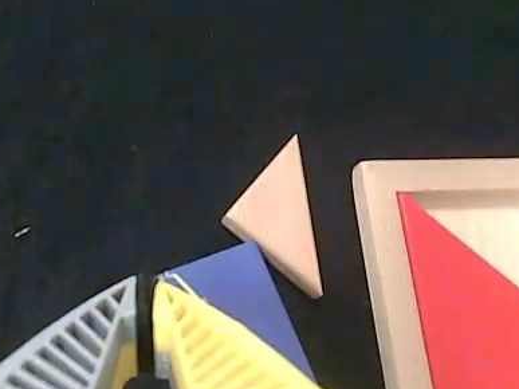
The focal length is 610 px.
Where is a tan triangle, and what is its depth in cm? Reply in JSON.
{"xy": [271, 216], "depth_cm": 17.4}
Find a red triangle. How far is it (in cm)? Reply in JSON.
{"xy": [507, 364], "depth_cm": 17.0}
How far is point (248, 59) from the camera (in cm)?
19.8
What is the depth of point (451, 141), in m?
0.197
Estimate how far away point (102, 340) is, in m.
0.110
